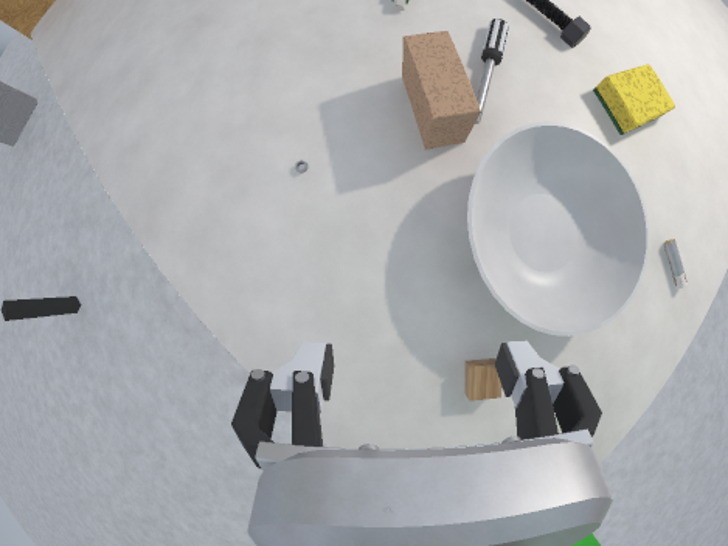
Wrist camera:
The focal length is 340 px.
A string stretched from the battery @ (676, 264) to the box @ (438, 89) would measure 11.2 in.
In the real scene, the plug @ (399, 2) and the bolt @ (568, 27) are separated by 6.9 in, point to point.
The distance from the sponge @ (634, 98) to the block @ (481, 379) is 12.0 in.
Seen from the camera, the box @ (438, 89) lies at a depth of 8.1 in.
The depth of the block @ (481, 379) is 9.5 in.
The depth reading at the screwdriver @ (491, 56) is 9.6 in.
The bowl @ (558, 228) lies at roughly 9.9 in from the camera.
